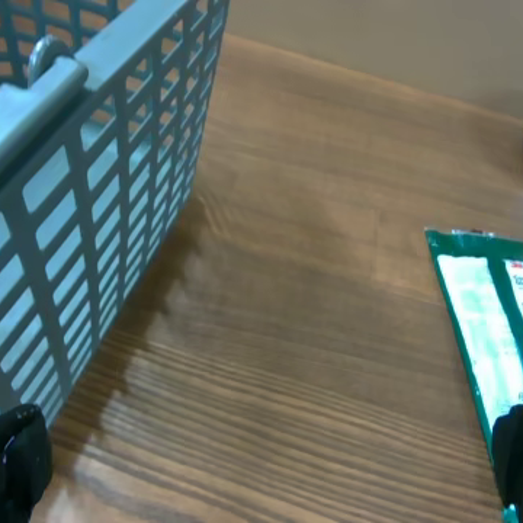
L/R of the basket at (26, 131) w.r.t. gripper = left
remaining stroke from fingertips to the basket at (26, 131) = 0.06 meters
the basket at (26, 131) vertical displacement from fingertip boresight, wrist camera = 0.05 meters up
